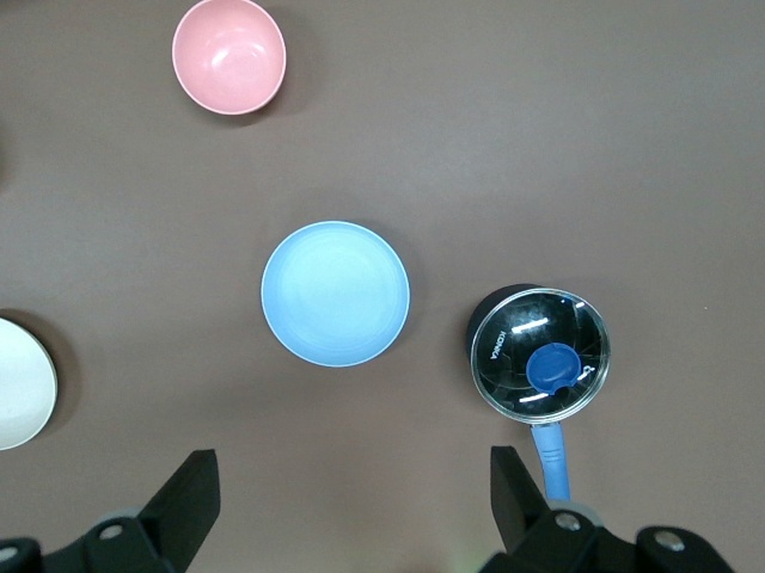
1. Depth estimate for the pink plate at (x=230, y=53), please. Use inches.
Estimated at 23.2 inches.
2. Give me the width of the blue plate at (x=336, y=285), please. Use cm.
That'd be about 19.8 centimeters.
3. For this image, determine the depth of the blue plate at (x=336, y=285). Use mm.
Maybe 639 millimeters.
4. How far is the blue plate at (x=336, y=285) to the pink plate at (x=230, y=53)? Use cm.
About 33.0 centimeters apart.
